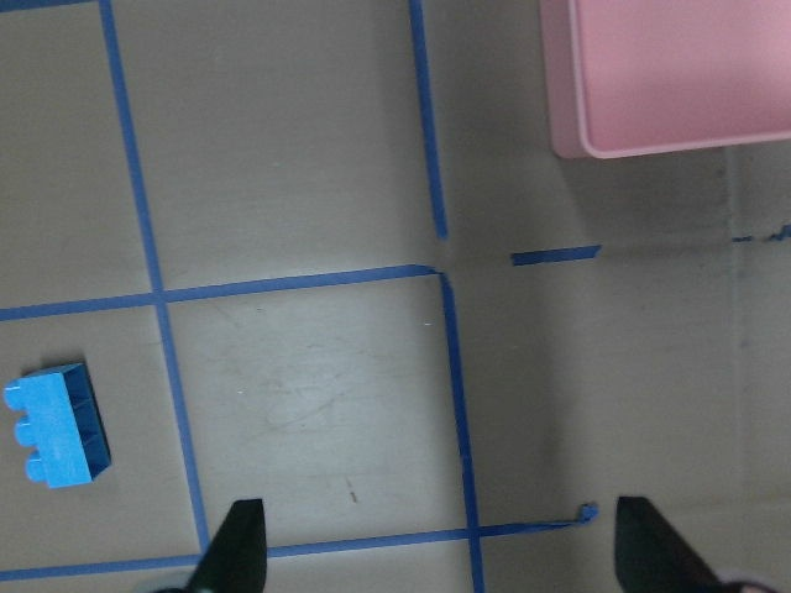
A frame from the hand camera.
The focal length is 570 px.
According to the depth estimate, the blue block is 18.3 in from the camera.
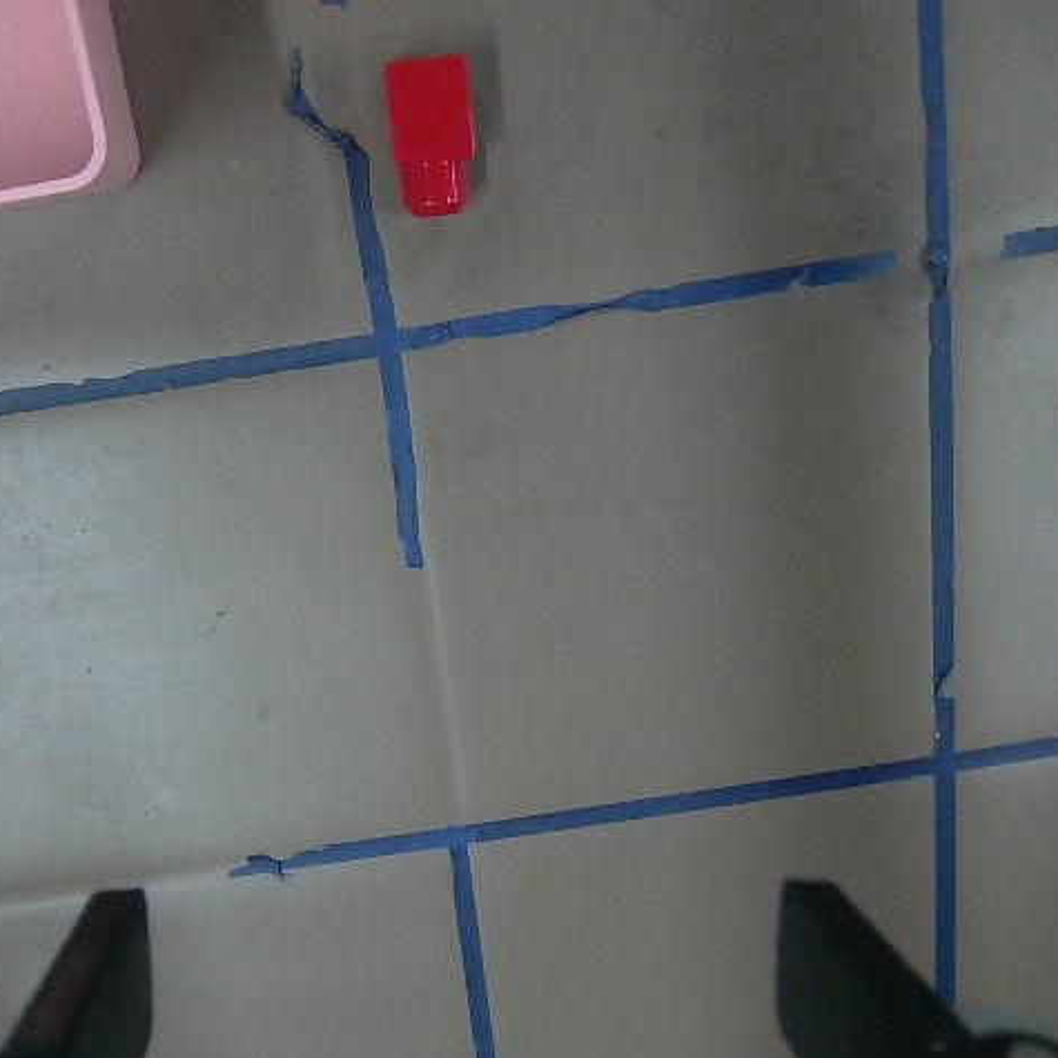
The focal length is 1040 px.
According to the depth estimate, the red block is 15.8 in from the camera.
